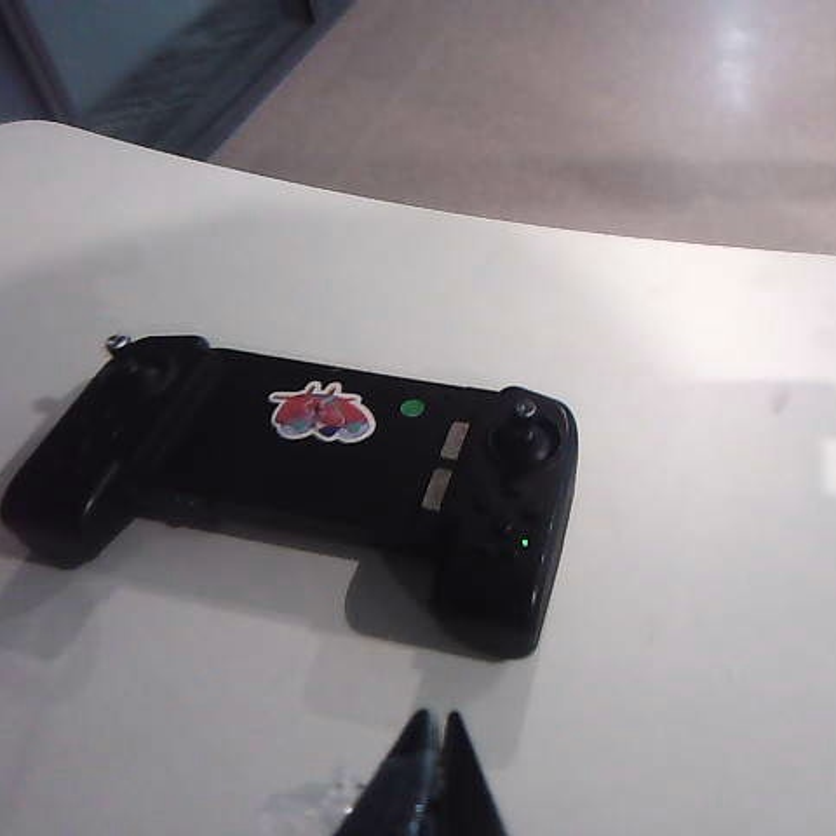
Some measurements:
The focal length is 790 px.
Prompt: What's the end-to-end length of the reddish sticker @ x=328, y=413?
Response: Probably 4.2 cm.

